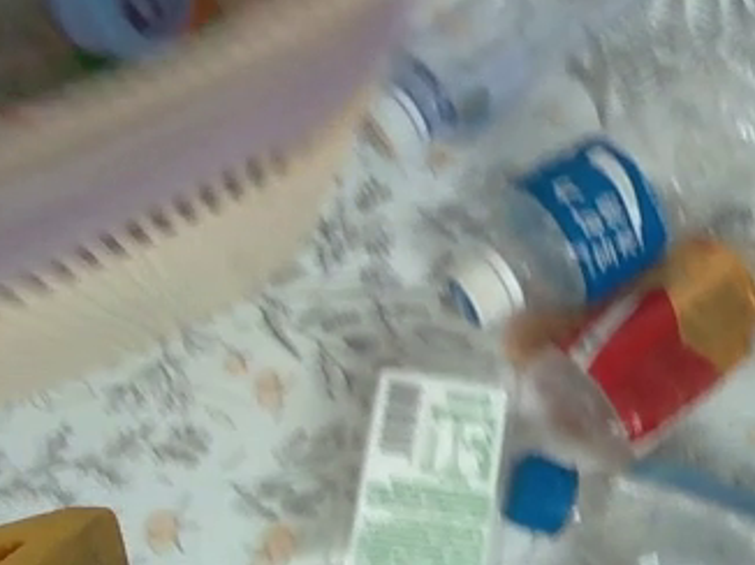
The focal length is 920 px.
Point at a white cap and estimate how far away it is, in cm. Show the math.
Location: (482, 290)
Edges: (466, 256), (499, 322)
Span in pixels = √((499 − 466)² + (322 − 256)²) = 74 px
Physical span ≈ 3.1 cm
Distance from the camera = focal length × physical span ÷ span in pixels = 920 × 3.1 ÷ 74 = 38.5 cm
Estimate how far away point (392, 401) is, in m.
0.360
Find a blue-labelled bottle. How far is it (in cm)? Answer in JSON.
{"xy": [468, 68], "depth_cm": 40.8}
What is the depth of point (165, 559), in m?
0.365
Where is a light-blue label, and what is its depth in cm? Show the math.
Location: (596, 195)
Edges: (565, 152), (637, 274)
Span in pixels = √((637 − 565)² + (274 − 152)²) = 142 px
Physical span ≈ 6.0 cm
Distance from the camera = focal length × physical span ÷ span in pixels = 920 × 6.0 ÷ 142 = 38.9 cm
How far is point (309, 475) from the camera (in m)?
0.385
